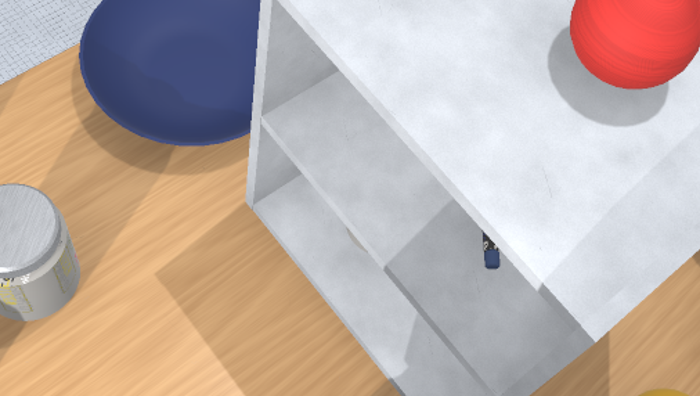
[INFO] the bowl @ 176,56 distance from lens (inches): 29.7
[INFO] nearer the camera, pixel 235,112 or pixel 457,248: pixel 457,248
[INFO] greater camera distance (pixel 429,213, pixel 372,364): pixel 372,364
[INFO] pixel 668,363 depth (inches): 27.4
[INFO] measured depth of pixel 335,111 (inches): 23.1
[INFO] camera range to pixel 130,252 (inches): 26.6
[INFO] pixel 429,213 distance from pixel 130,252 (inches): 9.7
